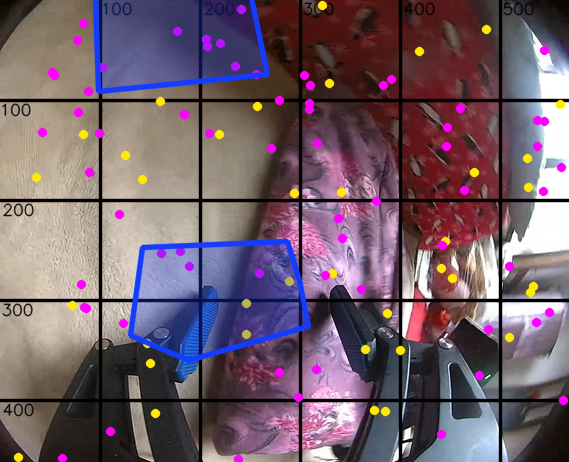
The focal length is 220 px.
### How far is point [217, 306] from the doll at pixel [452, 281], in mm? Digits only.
888

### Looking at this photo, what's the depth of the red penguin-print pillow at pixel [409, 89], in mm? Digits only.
185

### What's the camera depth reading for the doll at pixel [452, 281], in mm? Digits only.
624

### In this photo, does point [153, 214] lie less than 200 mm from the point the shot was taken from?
yes

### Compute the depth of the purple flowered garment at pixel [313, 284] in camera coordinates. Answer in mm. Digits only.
118

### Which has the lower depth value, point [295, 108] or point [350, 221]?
point [350, 221]

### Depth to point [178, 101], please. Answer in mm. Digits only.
109

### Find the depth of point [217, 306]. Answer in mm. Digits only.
115

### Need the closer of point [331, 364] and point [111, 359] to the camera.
point [111, 359]

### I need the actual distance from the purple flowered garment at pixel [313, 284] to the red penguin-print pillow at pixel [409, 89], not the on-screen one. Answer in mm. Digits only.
258

